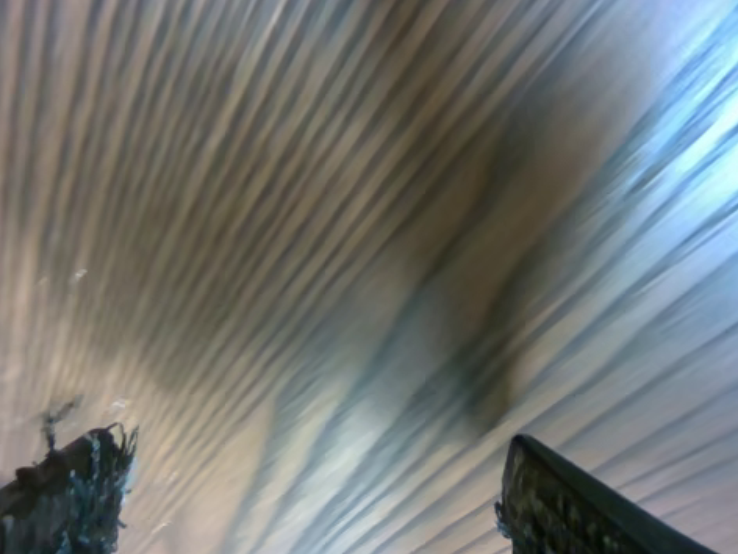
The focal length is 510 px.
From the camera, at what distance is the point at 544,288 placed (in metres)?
0.083

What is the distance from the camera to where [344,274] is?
0.085 meters

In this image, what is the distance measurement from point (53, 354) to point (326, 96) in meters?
0.091

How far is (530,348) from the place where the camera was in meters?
0.091

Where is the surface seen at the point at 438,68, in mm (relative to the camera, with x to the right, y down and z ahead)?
(8, -26, 63)

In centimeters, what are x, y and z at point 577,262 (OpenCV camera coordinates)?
(3.1, -0.2, 7.9)

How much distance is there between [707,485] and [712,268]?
5.8cm

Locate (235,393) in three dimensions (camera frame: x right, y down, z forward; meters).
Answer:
(-0.030, 0.026, 0.111)

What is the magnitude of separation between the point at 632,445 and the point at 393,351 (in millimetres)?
51

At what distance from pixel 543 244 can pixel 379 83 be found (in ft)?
0.111

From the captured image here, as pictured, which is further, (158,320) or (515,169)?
(158,320)

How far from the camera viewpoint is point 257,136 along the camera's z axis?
71mm

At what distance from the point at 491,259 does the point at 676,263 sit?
0.084 ft

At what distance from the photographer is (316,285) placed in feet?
0.288

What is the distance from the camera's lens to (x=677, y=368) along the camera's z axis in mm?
90

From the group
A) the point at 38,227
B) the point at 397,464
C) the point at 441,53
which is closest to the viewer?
the point at 441,53

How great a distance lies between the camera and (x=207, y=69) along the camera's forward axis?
0.216 feet

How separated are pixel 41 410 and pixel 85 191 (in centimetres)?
7.9

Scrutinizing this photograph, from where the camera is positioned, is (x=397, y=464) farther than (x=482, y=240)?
Yes

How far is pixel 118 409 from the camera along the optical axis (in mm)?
121

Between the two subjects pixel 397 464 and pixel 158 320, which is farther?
pixel 397 464

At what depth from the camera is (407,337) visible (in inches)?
3.66

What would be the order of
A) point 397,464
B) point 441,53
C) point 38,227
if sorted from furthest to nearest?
point 397,464
point 38,227
point 441,53
